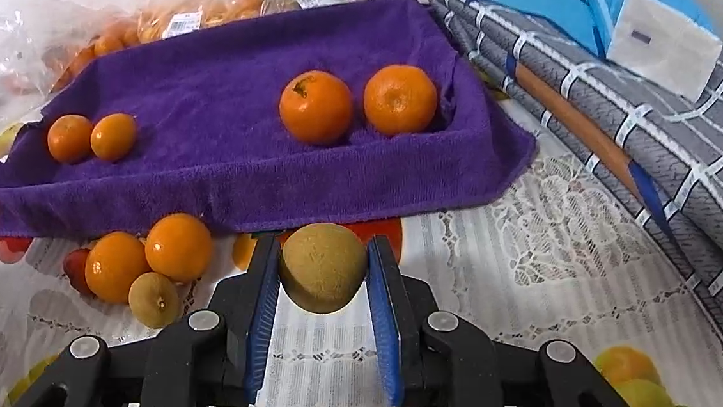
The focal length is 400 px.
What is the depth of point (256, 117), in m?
0.268
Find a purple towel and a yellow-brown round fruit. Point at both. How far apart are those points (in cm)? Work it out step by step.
Purple towel: pixel (225, 119), depth ~ 27.4 cm
Yellow-brown round fruit: pixel (324, 266), depth ~ 10.3 cm
Offset in the image plane ~ 8.7 cm
Depth offset = 27.4 - 10.3 = 17.1 cm
Straight-line distance = sqrt(offset in the image plane**2 + depth offset**2) = sqrt(8.7**2 + 17.1**2) = 19.2 cm
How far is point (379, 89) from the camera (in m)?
0.209
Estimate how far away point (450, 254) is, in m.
0.165
